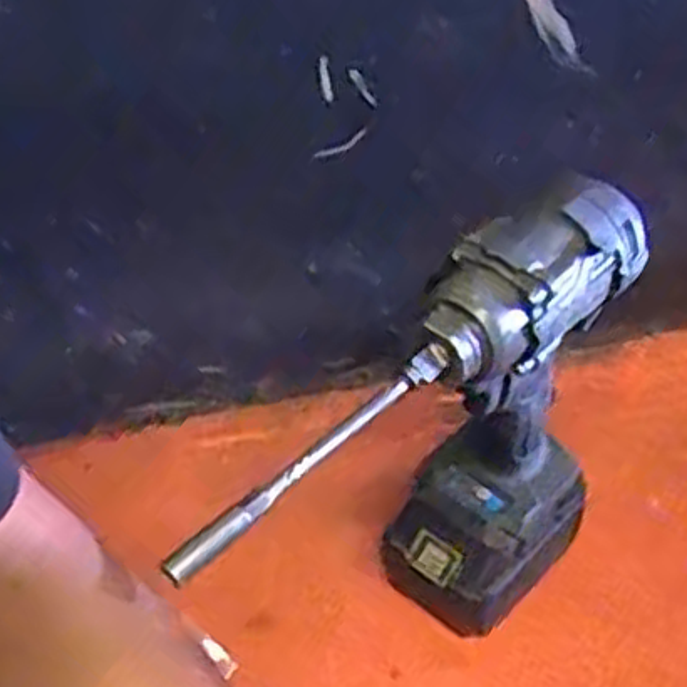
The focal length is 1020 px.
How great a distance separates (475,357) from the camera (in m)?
0.436

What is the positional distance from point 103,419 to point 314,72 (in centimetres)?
28.3

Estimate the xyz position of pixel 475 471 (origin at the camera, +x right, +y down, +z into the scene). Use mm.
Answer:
(74, 72, 569)

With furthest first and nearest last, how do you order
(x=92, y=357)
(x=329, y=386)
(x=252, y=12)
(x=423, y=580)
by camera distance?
(x=329, y=386)
(x=92, y=357)
(x=423, y=580)
(x=252, y=12)

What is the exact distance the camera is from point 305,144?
1.916ft

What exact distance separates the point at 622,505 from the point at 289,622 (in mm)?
229

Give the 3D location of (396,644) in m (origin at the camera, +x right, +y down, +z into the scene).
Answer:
(0.031, 0.179, 0.594)

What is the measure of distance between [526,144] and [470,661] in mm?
313

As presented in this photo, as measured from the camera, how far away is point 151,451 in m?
0.714

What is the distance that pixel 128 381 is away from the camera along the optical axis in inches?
26.64

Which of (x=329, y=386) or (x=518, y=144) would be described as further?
(x=329, y=386)

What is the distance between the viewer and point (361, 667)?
58.3 centimetres

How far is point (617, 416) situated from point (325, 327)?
209 mm

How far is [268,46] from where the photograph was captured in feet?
1.756

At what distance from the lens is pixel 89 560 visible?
379 mm

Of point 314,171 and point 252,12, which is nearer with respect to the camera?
point 252,12

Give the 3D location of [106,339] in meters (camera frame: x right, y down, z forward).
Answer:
(-0.147, -0.002, 0.653)

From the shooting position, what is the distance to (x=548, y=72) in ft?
1.901

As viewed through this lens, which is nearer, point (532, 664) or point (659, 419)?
point (532, 664)

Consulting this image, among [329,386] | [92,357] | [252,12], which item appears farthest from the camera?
[329,386]

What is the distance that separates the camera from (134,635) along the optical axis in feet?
1.188

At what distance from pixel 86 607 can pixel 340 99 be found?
12.61 inches

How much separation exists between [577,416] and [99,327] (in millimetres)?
316
